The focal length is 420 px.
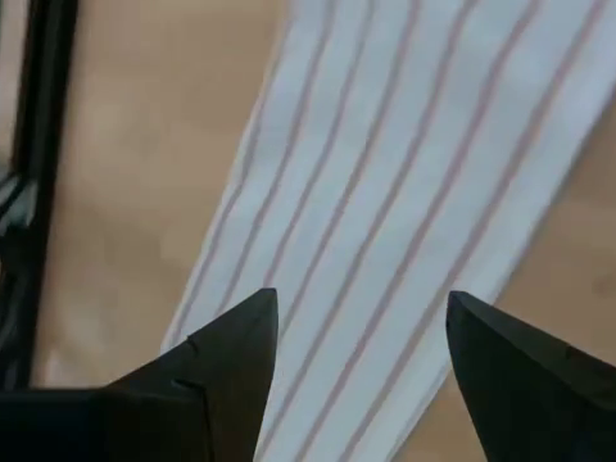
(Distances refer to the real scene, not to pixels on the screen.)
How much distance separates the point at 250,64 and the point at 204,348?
33.7cm

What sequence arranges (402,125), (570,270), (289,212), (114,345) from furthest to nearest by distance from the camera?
1. (114,345)
2. (289,212)
3. (402,125)
4. (570,270)

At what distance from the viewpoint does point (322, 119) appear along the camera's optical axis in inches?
12.83

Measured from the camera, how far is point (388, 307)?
11.67 inches

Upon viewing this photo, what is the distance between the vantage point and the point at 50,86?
1.635ft

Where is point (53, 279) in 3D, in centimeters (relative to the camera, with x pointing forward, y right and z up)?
(53.2, -31.9, -6.1)

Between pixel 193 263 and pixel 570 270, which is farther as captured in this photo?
pixel 193 263

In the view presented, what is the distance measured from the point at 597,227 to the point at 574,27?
0.12 metres

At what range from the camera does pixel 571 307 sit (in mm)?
236

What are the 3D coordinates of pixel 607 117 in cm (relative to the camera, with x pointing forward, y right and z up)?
(22.6, 16.9, 6.4)

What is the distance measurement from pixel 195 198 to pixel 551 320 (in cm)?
30.8

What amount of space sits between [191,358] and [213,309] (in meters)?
0.33

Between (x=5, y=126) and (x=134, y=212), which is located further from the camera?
(x=5, y=126)

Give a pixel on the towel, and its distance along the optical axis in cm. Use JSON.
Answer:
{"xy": [427, 168], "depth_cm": 28.1}

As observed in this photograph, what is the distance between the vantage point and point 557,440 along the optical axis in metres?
0.06

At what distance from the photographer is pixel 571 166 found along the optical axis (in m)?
0.24

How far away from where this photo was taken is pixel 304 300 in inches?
13.16

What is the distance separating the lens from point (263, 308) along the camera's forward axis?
0.296ft
